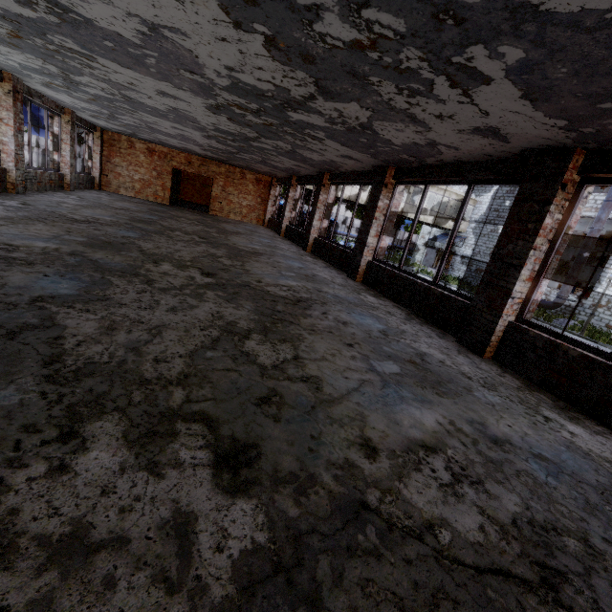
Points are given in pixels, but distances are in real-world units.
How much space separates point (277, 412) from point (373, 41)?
3511mm

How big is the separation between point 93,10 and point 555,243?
6813 mm

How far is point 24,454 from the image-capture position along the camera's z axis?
1619 millimetres

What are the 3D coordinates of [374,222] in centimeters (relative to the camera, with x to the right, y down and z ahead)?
(190, -232, 848)

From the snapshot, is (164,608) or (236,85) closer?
(164,608)

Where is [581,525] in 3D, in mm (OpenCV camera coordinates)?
(1875, 1492, 2080)

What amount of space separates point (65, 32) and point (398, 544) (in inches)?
291

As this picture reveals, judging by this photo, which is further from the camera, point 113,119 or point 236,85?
point 113,119

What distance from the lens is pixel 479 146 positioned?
500 centimetres

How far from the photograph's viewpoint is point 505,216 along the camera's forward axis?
25.8 meters

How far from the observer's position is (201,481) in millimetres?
1716

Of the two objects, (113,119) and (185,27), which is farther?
(113,119)

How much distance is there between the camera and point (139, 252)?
616 cm

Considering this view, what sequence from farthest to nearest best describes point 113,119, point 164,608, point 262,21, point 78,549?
point 113,119, point 262,21, point 78,549, point 164,608

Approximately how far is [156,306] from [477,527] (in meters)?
3.79

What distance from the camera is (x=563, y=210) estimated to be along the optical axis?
14.5 feet

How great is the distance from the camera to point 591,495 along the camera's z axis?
2.39 meters

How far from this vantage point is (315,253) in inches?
493

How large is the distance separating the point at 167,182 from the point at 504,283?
19.4 m

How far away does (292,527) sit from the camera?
5.22 feet

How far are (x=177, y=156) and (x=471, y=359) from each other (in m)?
19.7

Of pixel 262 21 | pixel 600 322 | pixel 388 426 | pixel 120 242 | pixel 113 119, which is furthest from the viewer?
pixel 600 322

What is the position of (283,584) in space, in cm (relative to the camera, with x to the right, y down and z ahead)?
(-10, 122, 134)
